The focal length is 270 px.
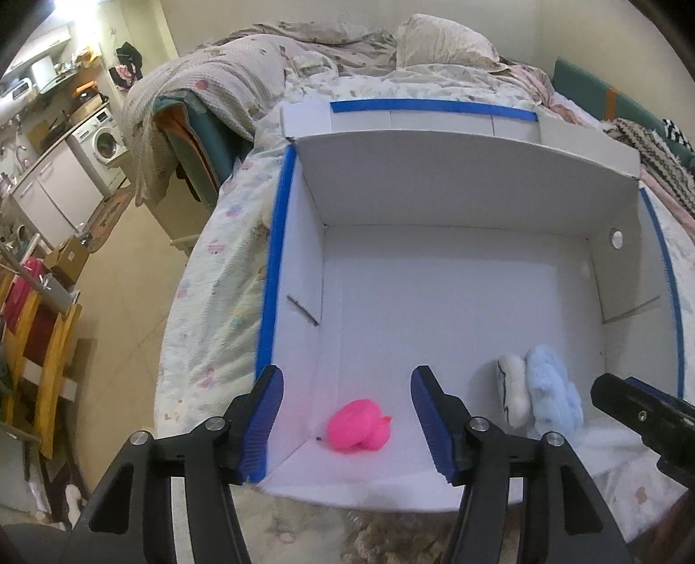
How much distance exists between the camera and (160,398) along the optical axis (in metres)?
0.24

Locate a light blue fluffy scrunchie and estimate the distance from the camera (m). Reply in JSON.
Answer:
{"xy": [552, 391], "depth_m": 0.150}

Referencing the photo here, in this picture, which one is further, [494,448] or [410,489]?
[410,489]

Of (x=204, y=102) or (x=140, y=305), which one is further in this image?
(x=140, y=305)

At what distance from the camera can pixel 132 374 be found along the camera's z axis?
2.614 feet

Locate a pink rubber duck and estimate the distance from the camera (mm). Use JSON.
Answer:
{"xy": [359, 425], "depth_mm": 185}

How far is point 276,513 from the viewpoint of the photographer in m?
0.17

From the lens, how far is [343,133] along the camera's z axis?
0.17 metres

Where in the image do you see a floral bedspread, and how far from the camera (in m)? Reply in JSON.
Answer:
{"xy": [216, 316], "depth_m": 0.288}

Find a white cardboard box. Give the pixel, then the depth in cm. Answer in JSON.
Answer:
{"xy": [439, 307], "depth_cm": 24.6}

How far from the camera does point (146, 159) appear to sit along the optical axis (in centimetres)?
42.7

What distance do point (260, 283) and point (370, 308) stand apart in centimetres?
13.6

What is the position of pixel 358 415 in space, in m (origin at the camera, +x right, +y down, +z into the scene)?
(0.008, 0.102, 0.192)

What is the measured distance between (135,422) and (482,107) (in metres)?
1.33

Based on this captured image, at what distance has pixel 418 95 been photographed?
593 millimetres

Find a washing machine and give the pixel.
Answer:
(107, 140)

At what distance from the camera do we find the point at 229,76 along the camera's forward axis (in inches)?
14.95

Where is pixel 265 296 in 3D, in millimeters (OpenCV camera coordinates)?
(-45, 8, 144)

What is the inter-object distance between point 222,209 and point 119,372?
100.0 centimetres

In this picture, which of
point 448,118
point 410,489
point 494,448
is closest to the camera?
point 494,448

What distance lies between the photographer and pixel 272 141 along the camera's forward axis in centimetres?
45.0

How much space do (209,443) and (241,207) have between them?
1.205ft
